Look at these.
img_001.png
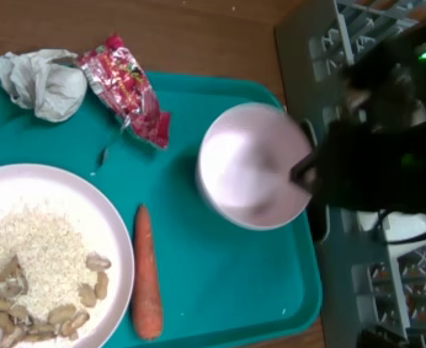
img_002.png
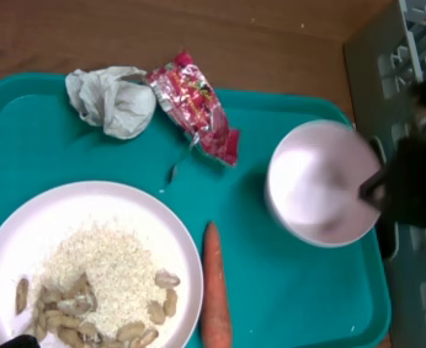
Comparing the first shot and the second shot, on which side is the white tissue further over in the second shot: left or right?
right
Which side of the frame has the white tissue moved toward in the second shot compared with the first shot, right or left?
right
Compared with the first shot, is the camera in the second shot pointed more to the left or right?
left
